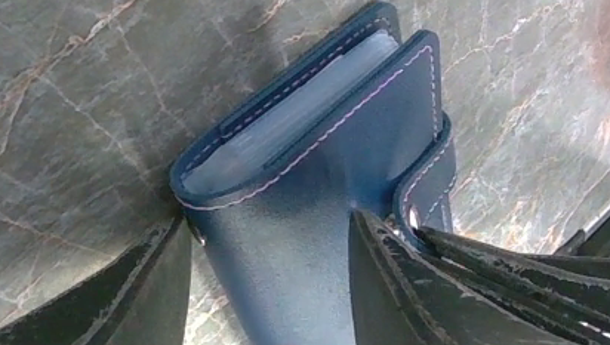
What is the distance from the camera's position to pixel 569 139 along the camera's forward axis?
30.1cm

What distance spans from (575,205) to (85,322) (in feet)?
1.02

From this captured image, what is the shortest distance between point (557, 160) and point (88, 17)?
0.802 ft

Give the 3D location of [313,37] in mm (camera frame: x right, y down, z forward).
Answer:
(2, -33, 155)

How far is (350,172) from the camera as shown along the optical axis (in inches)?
6.20

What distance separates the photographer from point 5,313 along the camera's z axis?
12.8cm

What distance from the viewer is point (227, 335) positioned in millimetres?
184

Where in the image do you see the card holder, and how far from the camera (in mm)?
(302,159), 142 mm

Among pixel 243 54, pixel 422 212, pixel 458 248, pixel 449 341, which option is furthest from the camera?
pixel 422 212

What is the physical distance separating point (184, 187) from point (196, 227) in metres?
0.01

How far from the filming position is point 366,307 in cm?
11.5

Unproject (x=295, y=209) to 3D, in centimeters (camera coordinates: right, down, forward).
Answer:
(-0.2, 0.8, 14.9)

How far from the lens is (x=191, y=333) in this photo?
6.80 inches

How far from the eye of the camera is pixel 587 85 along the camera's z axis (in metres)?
0.29

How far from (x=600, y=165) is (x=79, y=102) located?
30.2cm

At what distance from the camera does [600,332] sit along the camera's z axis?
0.466 feet

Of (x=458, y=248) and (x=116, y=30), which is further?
(x=458, y=248)

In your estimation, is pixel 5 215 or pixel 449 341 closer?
pixel 449 341
